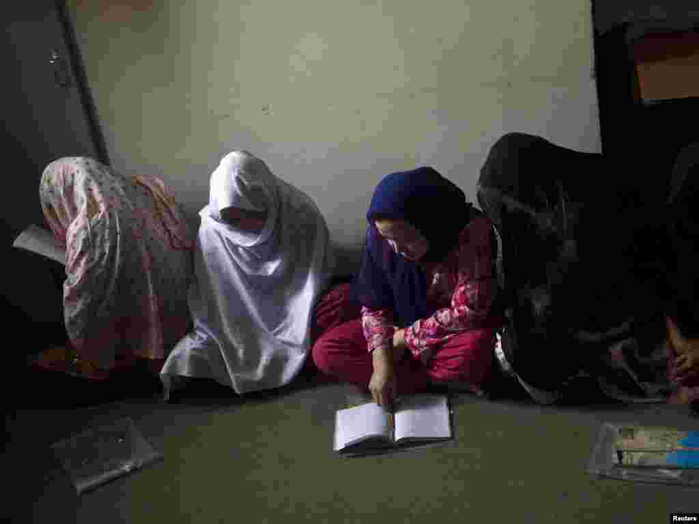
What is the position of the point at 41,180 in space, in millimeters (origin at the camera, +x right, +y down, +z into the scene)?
(-1030, -273, 2352)

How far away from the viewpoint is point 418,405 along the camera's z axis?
73.0 inches

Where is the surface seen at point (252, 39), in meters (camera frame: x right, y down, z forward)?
(-0.33, -0.76, 2.41)

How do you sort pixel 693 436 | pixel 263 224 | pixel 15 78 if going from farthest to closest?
1. pixel 15 78
2. pixel 263 224
3. pixel 693 436

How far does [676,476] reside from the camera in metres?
1.45

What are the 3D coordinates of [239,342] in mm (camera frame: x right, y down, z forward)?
(-339, 248, 2174)

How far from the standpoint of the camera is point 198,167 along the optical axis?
2627mm

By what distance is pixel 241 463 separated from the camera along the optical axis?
184 cm

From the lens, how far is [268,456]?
184 cm

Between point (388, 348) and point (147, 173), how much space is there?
130cm

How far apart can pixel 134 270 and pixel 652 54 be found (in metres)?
1.69

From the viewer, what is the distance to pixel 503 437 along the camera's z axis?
172 centimetres

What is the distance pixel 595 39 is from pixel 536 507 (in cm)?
147

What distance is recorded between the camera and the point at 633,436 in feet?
5.15

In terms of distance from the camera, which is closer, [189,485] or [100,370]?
[189,485]

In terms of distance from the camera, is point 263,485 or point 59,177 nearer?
point 263,485

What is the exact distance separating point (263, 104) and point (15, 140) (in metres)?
1.01

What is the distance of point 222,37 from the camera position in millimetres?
2430

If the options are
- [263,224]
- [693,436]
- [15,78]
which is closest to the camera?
[693,436]

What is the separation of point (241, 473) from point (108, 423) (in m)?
0.57

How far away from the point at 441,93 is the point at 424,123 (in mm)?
114

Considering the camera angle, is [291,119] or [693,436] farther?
[291,119]

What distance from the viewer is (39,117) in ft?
8.75
